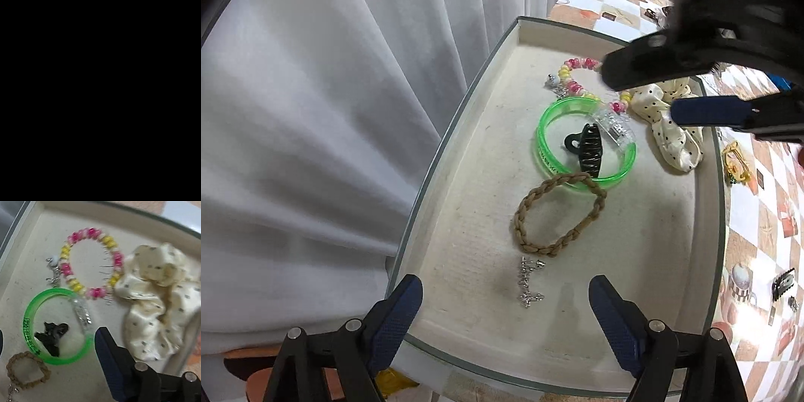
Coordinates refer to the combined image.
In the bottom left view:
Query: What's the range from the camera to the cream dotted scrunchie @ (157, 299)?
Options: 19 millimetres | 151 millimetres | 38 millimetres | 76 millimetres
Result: 151 millimetres
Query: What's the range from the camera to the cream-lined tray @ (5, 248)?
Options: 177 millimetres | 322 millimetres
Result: 177 millimetres
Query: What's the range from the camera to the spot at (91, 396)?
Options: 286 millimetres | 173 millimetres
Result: 173 millimetres
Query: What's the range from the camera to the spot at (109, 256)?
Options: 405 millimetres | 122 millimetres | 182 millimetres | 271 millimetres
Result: 182 millimetres
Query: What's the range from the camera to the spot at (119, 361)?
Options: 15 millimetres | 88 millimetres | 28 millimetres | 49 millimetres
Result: 88 millimetres
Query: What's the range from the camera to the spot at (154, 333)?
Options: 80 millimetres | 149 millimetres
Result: 149 millimetres
